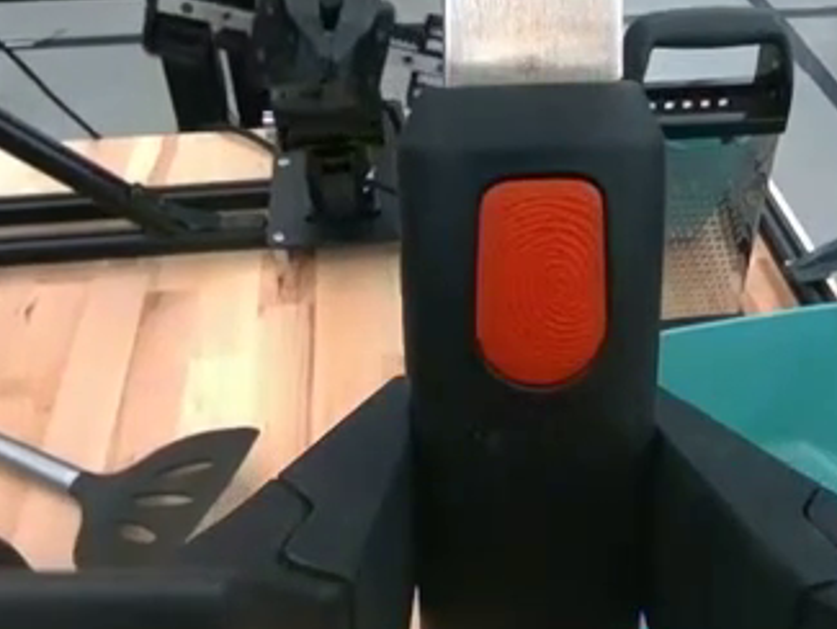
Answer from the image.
Need the orange button's length. Tell me briefly. -> Along its longest axis, the orange button measures 0.020 metres.
Any idea how wide the orange button is? Tell me briefly. -> The estimated width of the orange button is 0.012 metres.
